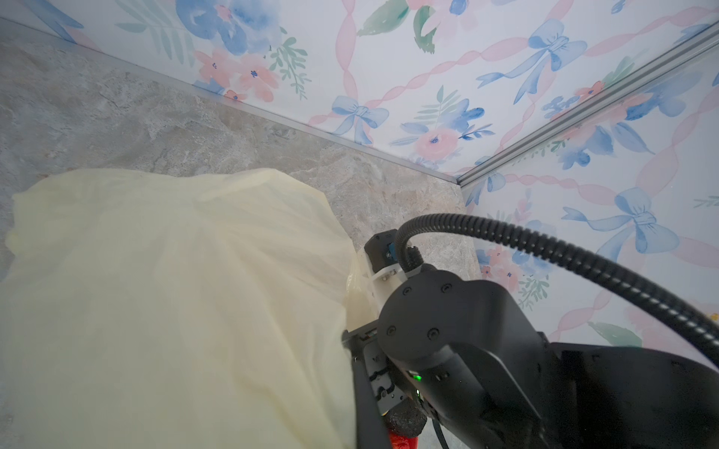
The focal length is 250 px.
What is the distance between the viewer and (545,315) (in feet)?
2.281

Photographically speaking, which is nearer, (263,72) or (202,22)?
(202,22)

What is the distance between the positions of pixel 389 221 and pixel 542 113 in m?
0.496

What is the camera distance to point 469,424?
5.24 inches

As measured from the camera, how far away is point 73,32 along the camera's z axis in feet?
1.282

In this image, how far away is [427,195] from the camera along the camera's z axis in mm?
769

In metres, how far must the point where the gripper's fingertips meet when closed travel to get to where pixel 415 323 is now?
0.053

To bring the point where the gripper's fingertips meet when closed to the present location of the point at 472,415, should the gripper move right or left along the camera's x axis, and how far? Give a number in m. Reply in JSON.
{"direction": "right", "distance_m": 0.061}

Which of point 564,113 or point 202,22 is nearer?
point 202,22

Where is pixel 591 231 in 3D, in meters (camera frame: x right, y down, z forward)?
(0.597, 0.000, 0.633)

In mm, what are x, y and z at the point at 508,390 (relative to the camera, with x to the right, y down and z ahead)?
(68, 66, 111)

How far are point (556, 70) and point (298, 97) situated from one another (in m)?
0.570

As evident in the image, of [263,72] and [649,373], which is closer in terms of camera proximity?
[649,373]

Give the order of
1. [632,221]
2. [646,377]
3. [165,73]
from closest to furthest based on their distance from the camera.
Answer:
[646,377] < [165,73] < [632,221]

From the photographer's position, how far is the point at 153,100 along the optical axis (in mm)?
426

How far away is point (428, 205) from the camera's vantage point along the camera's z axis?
0.760m

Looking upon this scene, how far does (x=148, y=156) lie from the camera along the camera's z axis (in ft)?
1.302

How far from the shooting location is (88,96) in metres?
0.377

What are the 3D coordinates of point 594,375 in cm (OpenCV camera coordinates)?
(12.5, 7.0, 13.0)

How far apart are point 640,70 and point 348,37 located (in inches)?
26.01

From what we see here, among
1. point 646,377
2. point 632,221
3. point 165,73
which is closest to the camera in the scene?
point 646,377

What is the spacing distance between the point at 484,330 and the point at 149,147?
0.508m

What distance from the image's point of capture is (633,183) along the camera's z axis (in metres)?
0.580

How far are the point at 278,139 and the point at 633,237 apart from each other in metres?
0.820

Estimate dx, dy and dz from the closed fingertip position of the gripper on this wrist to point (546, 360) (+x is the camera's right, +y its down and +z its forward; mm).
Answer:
(102, 13, 38)

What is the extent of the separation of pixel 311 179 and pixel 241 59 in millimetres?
237

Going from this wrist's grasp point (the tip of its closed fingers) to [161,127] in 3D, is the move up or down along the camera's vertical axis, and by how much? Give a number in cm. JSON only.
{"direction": "up", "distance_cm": 21.3}
